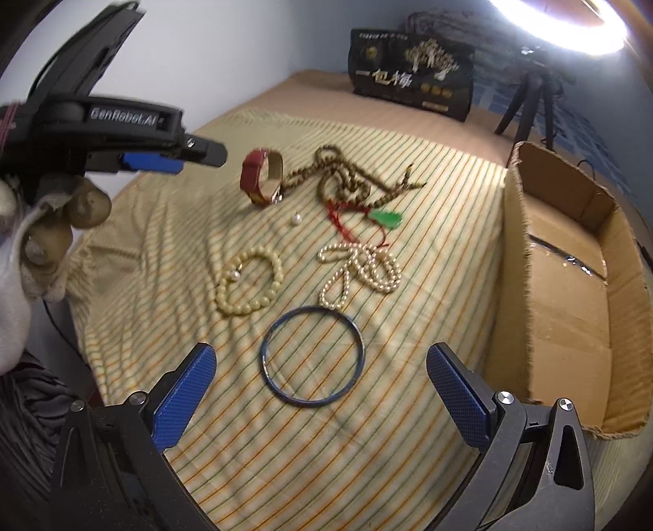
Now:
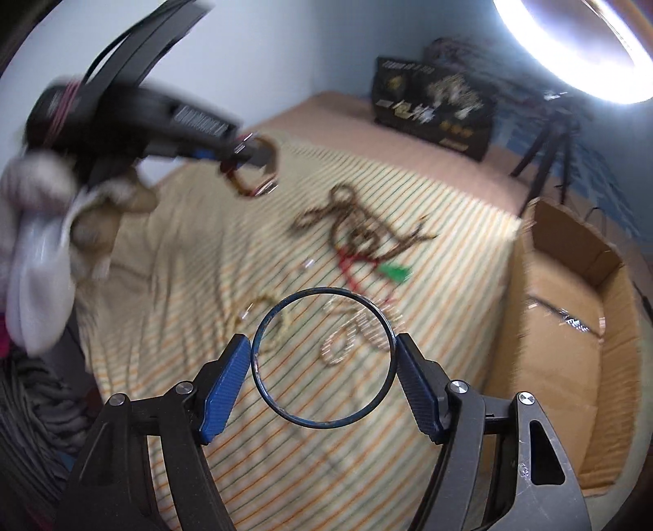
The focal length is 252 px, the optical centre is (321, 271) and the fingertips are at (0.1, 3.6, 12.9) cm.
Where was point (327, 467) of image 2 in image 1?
[336, 427]
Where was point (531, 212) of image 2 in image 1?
[516, 152]
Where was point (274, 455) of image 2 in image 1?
[277, 418]
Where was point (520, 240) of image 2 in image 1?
[509, 184]
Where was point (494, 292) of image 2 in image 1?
[490, 233]
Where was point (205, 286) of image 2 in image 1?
[194, 253]
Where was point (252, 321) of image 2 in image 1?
[244, 279]
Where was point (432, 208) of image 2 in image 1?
[418, 160]
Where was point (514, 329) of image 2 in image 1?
[516, 270]
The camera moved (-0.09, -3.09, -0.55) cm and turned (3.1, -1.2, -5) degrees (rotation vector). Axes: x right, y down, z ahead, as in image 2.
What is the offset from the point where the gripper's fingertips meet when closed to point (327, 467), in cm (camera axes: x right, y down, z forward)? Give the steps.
In image 1: (336, 427)
Lens distortion: too large to triangulate
Depth ≈ 13.4 cm
Right of the camera ≈ 0.4 cm
Down from the camera ≈ 13.4 cm
Offset = (right, down, depth) − fingertips = (0.4, 13.4, 13.4) − (0.1, 3.6, 12.9) = (0.3, 9.8, 0.5) cm
Would the fingertips close on that exact spot? no
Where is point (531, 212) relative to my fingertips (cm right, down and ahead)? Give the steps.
In image 1: (516, 152)
Lens distortion: too large to triangulate
Depth ≈ 17.3 cm
Right of the camera ≈ 20.2 cm
Down from the camera ≈ -5.7 cm
Offset = (right, down, depth) − fingertips = (20.2, -5.7, 17.3) − (0.1, 3.6, 12.9) = (20.1, -9.3, 4.4) cm
Would the fingertips close on that exact spot? no
